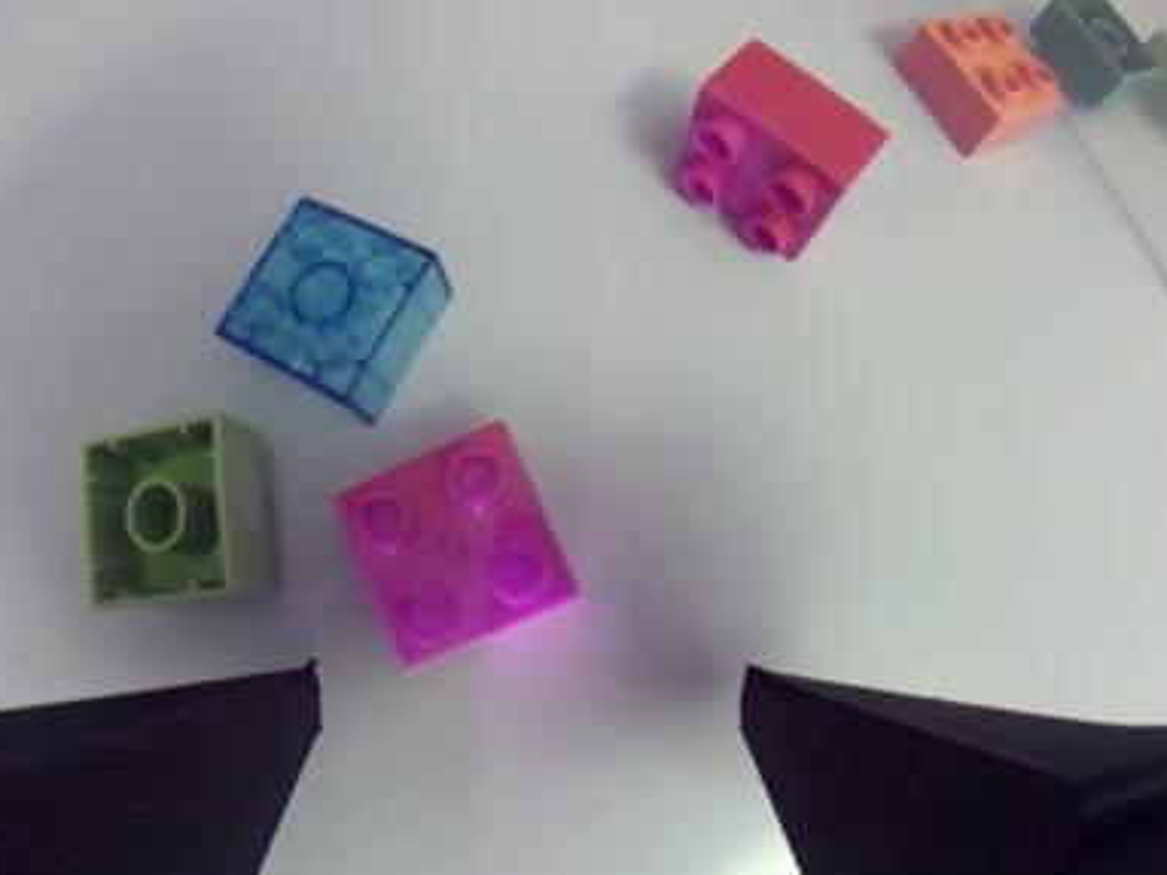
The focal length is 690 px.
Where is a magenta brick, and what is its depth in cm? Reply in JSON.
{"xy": [455, 547], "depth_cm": 10.9}
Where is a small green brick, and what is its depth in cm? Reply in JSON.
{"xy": [178, 477], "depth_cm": 11.8}
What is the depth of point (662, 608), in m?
0.126
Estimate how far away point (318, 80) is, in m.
0.139
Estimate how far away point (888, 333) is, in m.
0.130
